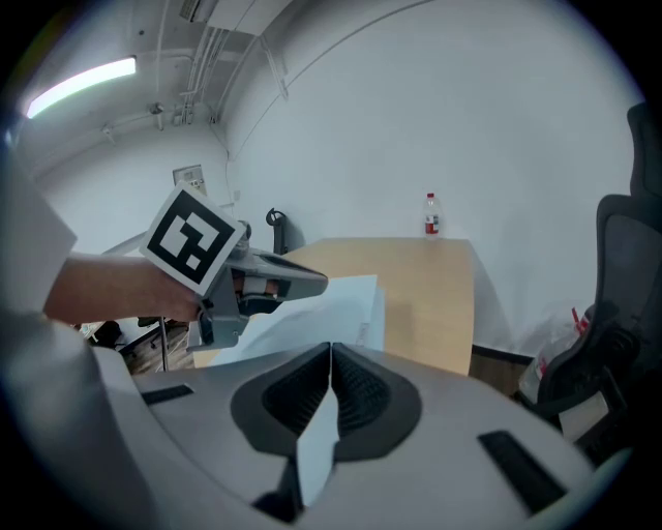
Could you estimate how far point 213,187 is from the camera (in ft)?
6.609

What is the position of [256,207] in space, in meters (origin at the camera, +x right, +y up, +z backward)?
(-1.025, 0.757, -1.870)

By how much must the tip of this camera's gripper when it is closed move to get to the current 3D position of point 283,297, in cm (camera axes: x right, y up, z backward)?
(-5.1, 1.5, -6.8)

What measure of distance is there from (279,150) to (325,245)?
3.483ft

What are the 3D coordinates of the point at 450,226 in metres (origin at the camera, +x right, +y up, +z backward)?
(0.582, 0.192, -0.658)

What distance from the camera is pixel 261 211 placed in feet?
5.959

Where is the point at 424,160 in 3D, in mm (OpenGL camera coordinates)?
(444, 507, -614)

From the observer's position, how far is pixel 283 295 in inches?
6.83

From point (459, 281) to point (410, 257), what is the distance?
24.0 cm

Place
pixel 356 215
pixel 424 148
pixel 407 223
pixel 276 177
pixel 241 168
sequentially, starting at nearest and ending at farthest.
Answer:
pixel 424 148 < pixel 407 223 < pixel 356 215 < pixel 276 177 < pixel 241 168

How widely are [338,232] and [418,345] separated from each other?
1.021 metres

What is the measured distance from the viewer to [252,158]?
5.094 feet

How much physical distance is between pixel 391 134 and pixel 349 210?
535 mm

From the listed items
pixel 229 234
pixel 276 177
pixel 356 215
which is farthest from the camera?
pixel 276 177

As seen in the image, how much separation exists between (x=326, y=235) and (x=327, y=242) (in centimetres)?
18.1

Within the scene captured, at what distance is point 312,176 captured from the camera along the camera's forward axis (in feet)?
3.645

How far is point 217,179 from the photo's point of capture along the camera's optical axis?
202.6 centimetres

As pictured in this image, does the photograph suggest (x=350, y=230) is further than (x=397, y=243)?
Yes

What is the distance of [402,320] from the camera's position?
29.9 centimetres

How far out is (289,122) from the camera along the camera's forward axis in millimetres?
1026

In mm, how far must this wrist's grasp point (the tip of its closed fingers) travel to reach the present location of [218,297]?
103

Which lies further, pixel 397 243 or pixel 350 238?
pixel 350 238

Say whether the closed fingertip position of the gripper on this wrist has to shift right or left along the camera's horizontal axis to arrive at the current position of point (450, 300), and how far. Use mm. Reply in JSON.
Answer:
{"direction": "right", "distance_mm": 281}

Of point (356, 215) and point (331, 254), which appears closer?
point (331, 254)

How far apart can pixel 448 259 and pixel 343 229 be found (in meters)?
0.763

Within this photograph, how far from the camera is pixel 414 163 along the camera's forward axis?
0.651 meters

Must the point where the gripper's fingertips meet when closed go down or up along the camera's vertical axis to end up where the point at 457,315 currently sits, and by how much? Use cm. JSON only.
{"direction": "down", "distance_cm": 5.2}
